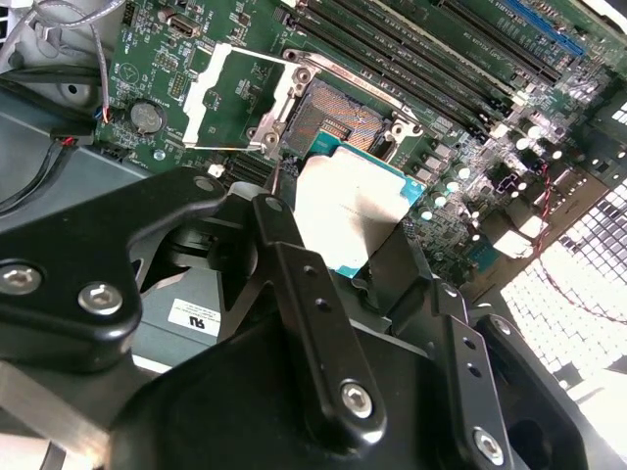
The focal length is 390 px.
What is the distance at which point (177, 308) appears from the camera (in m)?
0.208

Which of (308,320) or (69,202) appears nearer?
(308,320)

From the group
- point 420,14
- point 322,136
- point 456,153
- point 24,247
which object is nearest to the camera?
point 24,247

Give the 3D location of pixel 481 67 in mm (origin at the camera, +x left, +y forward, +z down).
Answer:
(-102, 232, -100)

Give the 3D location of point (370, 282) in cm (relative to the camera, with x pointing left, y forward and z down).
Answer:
(-4.8, 31.7, 4.1)

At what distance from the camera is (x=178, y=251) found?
102 millimetres

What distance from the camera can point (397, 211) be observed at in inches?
5.83

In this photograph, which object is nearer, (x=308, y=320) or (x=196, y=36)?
(x=308, y=320)

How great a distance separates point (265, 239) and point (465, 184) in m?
0.224

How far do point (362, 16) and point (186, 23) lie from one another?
0.323 ft

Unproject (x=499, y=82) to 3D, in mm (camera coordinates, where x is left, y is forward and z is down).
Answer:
(-104, 215, -84)

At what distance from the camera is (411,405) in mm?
76

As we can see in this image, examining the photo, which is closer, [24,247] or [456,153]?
[24,247]

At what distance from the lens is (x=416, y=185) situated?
0.476ft

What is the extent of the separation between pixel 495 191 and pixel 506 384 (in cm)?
21.0

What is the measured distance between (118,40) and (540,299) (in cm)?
31.4

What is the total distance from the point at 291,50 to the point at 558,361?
0.792 ft

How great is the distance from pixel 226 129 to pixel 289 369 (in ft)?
0.720

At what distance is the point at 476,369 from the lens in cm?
8.6

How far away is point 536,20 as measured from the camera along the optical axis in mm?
214

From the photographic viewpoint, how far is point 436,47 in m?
0.226

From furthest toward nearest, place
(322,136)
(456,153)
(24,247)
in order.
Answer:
(456,153), (322,136), (24,247)

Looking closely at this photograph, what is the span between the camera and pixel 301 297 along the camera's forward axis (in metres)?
0.078
